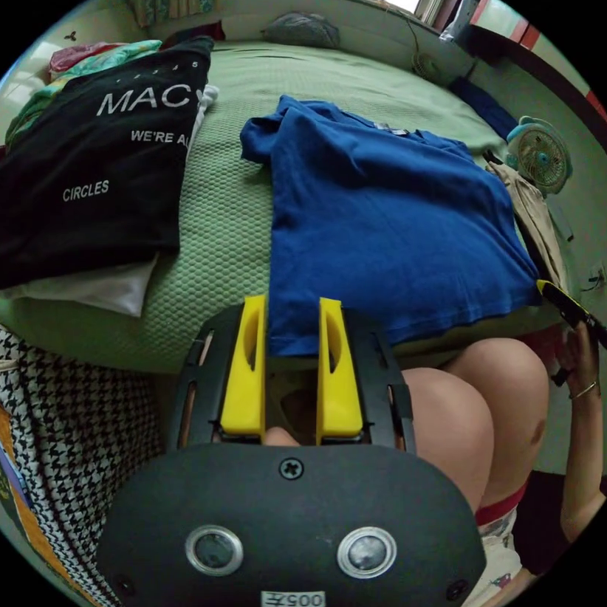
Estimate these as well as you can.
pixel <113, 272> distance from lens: 14.7 centimeters
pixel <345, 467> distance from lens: 4.6 centimeters
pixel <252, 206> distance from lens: 21.1 centimeters
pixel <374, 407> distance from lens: 6.8 centimeters
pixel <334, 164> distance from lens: 21.9 centimeters
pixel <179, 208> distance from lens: 19.8 centimeters
